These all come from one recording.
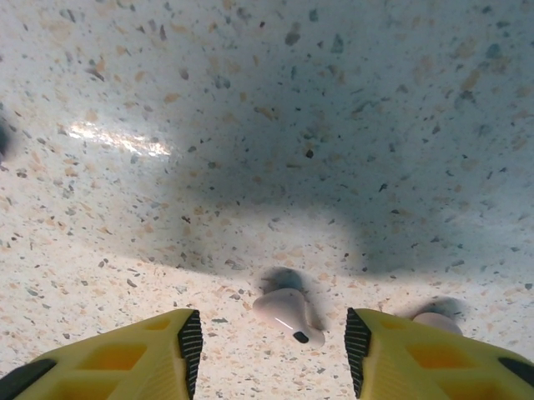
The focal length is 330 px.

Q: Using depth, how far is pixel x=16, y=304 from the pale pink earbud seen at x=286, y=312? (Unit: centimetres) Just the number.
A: 10.2
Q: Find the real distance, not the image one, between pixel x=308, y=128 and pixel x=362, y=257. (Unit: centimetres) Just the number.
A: 4.4
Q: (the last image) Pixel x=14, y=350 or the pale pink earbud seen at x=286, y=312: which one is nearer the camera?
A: pale pink earbud seen at x=286, y=312
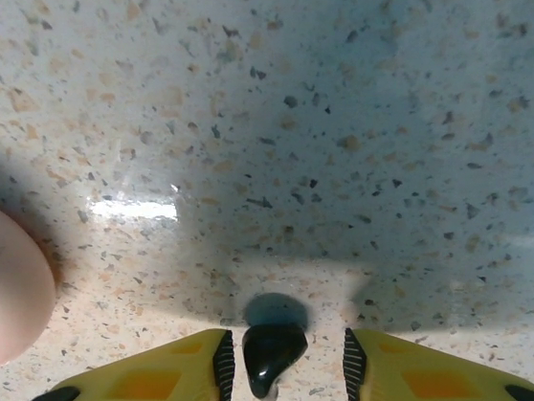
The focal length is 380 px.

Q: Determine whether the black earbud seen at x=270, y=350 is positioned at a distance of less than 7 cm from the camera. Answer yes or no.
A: No
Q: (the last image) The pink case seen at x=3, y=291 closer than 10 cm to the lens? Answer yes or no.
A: Yes
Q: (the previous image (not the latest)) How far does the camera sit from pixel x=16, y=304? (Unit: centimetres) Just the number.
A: 12.1
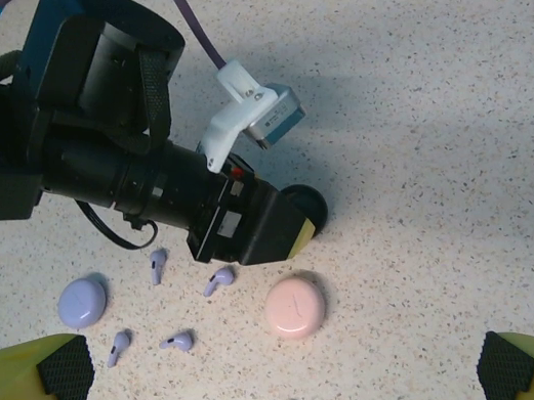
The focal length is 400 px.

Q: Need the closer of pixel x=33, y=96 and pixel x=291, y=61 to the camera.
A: pixel x=33, y=96
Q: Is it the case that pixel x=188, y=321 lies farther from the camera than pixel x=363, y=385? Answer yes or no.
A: Yes
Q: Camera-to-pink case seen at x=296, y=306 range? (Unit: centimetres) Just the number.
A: 31.3
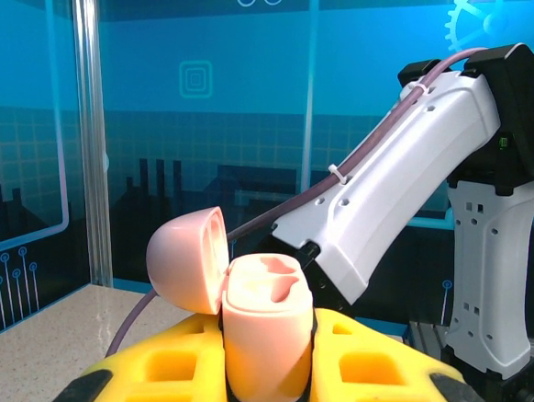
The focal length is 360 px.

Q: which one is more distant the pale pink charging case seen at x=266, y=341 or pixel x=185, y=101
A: pixel x=185, y=101
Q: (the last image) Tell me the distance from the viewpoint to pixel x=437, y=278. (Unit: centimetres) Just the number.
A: 69.5
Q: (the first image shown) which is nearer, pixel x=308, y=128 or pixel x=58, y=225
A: pixel x=308, y=128
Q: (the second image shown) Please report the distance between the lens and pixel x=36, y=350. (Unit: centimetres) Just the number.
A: 11.4
